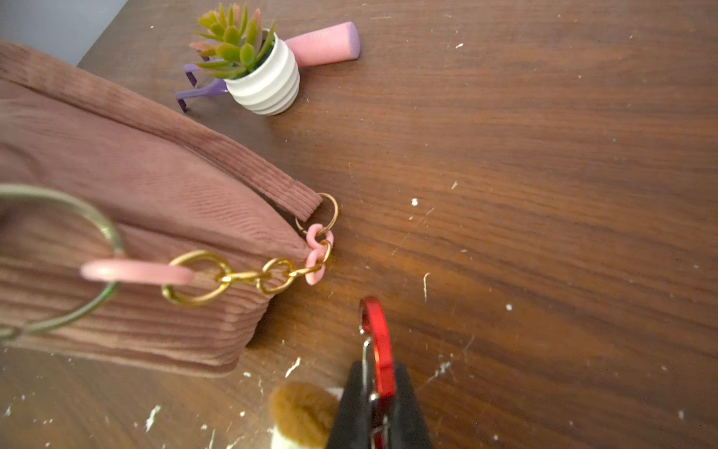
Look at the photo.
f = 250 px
> camera to the bag located at (155, 187) distance pls
11.4 centimetres.
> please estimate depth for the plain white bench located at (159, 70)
I can't spot any plain white bench.
> How far away from the viewer does point (225, 407) sit?
16.1 centimetres.
> i need the depth for point (130, 155)
11.8 centimetres.
